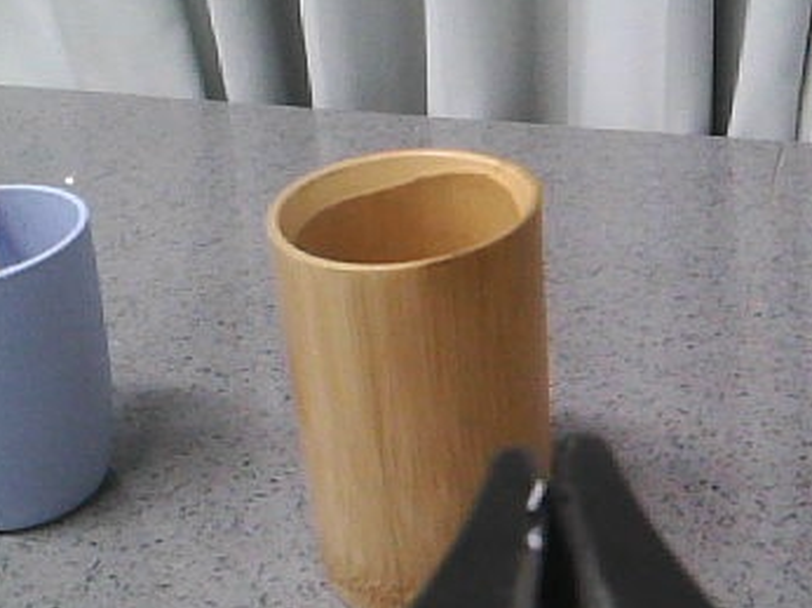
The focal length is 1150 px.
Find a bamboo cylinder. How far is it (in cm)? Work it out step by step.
Location: (421, 435)
Edge pixels: (296, 401), (546, 362)
Apparent size = sqrt((546 - 296)^2 + (401 - 362)^2) = 253 px
Actual size: about 7.4 cm
Depth = focal length * actual size / apparent size = 1150 * 7.4 / 253 = 33.6 cm
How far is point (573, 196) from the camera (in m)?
0.641
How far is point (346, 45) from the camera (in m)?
0.776
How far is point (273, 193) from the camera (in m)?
0.657
